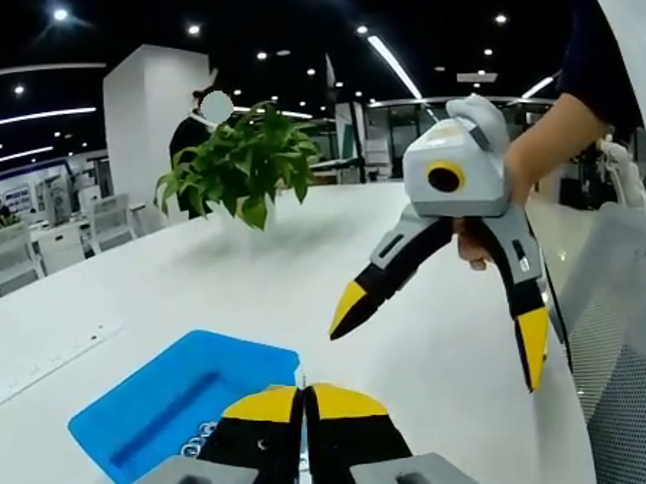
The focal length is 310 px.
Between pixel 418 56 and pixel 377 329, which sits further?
pixel 418 56

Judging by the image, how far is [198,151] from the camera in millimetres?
698

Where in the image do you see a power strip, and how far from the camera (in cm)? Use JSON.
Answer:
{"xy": [52, 366], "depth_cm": 26.3}

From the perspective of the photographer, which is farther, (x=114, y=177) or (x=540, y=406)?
(x=114, y=177)

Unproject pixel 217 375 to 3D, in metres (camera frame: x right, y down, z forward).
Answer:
(-0.106, 0.136, 0.275)

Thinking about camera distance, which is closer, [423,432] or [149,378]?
[423,432]

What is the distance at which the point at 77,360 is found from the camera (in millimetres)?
287

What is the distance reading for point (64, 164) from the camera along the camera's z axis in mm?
3926

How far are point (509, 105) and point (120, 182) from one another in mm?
6831

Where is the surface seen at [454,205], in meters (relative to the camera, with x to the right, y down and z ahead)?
(0.099, -0.028, 0.211)

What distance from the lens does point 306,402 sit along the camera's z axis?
105mm

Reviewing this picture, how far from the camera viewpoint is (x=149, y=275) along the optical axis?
597 mm

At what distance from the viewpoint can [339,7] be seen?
2.911 meters

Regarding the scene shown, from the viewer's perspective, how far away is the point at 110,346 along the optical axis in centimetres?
32.8

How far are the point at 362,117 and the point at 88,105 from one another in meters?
5.054

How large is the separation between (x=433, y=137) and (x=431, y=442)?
0.737ft

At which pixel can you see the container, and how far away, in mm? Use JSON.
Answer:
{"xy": [144, 406], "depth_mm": 203}

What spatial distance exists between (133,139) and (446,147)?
3696 millimetres

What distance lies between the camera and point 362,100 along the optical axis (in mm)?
5481
